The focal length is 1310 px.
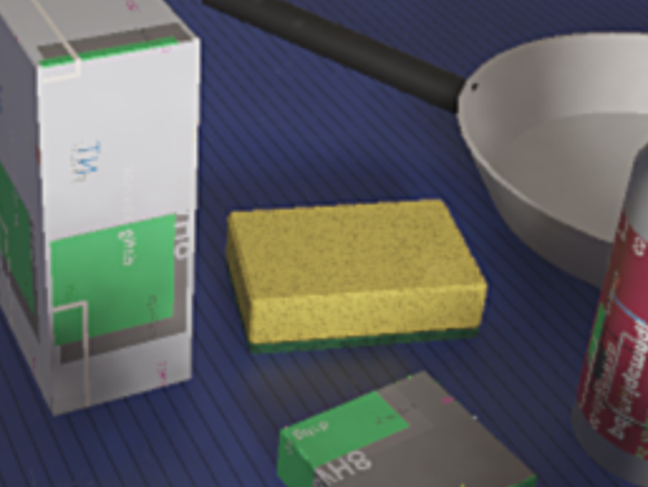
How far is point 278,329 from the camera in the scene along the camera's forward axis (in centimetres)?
61.4

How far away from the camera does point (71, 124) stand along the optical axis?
494mm

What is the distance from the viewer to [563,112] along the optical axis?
2.678ft

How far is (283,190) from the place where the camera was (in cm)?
73.4

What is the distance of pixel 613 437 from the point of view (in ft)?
1.874

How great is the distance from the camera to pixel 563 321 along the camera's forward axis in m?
0.661

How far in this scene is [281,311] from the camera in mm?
608
